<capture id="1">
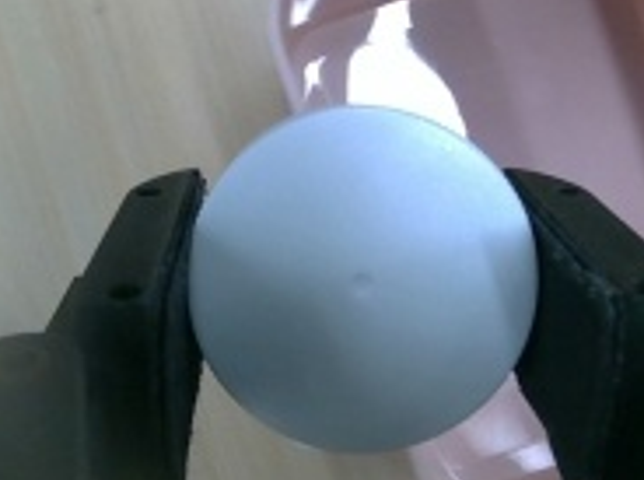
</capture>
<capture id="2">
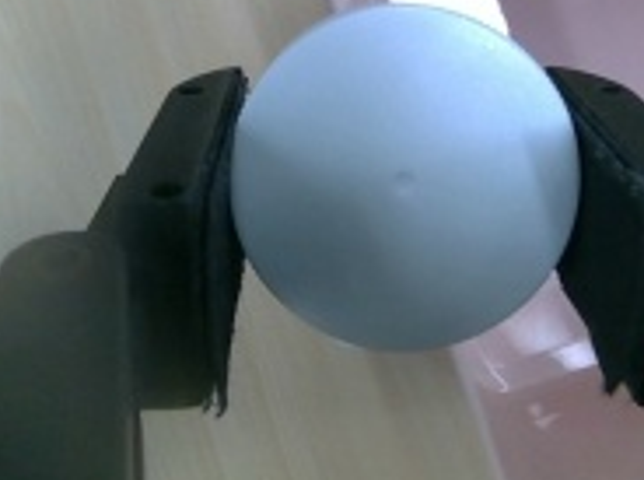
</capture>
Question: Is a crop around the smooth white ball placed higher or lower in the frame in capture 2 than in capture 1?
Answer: higher

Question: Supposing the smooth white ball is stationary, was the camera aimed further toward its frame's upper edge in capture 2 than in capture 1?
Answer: no

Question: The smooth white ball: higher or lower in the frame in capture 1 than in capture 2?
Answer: lower

